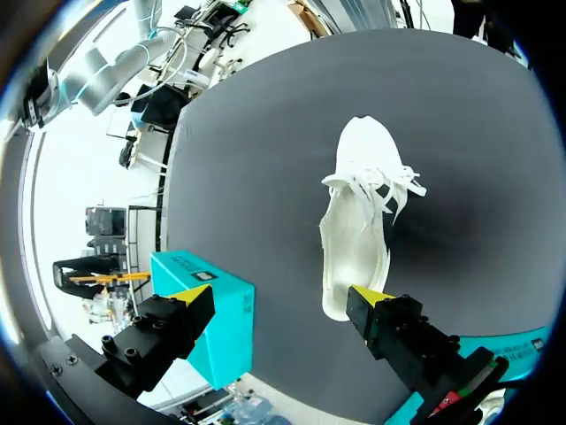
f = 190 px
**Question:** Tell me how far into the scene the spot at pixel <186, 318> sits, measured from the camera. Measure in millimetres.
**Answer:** Its depth is about 65 millimetres.

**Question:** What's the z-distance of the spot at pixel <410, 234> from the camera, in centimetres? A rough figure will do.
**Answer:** It's 23 centimetres away.

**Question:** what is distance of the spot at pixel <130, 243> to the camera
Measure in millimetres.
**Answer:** Approximately 2149 millimetres.

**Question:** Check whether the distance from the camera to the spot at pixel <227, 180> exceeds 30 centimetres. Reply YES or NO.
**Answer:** YES.

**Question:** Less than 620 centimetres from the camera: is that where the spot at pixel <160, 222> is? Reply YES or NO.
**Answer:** YES.

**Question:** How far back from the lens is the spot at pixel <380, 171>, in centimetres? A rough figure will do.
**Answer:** Maybe 20 centimetres.

